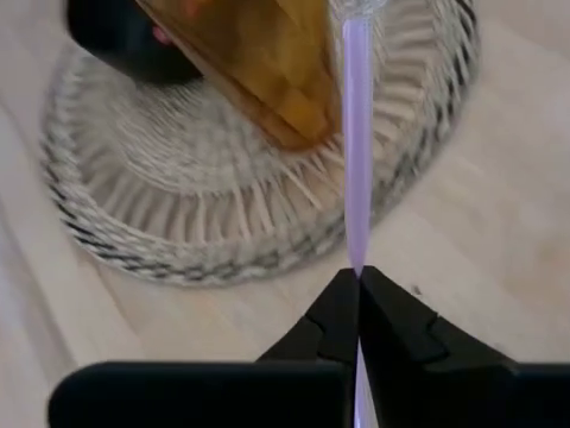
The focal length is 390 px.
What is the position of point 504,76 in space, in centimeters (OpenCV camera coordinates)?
(14.5, -9.1, 24.1)

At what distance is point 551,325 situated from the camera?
0.610 ft

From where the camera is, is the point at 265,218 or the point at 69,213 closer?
the point at 265,218

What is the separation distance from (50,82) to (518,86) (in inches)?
16.39

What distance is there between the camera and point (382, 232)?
23.4cm

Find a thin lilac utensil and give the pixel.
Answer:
(354, 155)

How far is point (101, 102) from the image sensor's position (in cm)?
35.5

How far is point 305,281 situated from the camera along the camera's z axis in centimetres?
24.0

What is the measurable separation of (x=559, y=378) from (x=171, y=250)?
266mm

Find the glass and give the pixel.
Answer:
(268, 60)

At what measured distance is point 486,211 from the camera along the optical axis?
0.710 feet

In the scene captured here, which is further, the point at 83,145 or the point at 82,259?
the point at 83,145

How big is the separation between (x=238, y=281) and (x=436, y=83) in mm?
187

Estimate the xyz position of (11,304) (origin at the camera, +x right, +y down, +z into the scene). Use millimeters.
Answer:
(-213, 71, 315)

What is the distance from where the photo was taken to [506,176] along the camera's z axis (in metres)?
0.219

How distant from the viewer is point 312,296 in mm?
235

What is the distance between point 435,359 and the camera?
5.5 centimetres

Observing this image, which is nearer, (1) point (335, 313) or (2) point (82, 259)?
(1) point (335, 313)

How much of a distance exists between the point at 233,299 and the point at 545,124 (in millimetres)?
225
